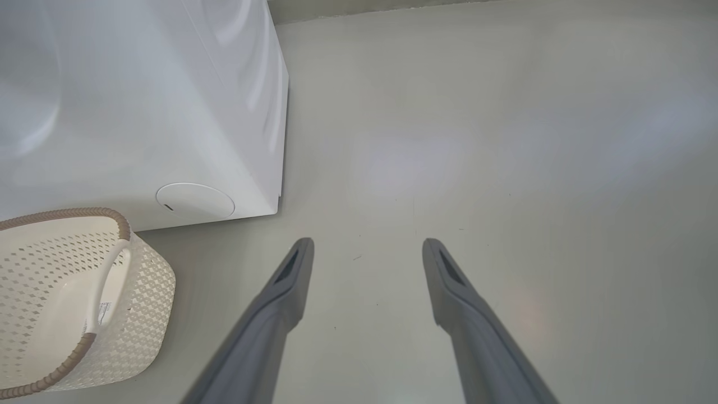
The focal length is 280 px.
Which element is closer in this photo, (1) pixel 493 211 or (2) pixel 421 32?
(1) pixel 493 211

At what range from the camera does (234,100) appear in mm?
344

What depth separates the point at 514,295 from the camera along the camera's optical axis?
37.8 centimetres

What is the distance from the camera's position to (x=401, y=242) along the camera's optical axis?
43.6cm

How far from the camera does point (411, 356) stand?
0.349 meters

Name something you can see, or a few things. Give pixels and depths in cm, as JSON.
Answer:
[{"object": "cream perforated basket", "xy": [146, 291], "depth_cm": 34.8}, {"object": "round cover", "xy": [194, 200], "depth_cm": 41.4}, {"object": "white washing machine", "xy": [140, 112], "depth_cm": 27.7}]

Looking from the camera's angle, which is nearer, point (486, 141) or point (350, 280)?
point (350, 280)

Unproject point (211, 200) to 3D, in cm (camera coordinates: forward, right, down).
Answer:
(41.9, -22.7, 0.1)

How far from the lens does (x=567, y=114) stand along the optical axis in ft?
1.822

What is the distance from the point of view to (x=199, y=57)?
0.889 ft

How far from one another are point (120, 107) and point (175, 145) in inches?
2.47

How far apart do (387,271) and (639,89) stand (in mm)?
702

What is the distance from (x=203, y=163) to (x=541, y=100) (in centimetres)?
65.9

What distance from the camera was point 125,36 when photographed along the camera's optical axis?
8.48 inches

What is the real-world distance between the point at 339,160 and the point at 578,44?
2.319 feet

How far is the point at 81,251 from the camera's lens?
419mm

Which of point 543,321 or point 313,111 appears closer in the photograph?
point 543,321

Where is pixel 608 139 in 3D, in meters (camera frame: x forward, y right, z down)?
(0.510, 0.480, -0.115)
